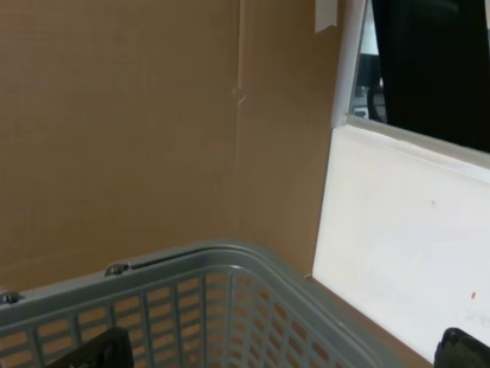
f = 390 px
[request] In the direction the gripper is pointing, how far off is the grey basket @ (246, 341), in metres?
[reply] 0.300 metres
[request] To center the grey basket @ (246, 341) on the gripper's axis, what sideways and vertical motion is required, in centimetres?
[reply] 4.5 centimetres to the left / 29.3 centimetres down
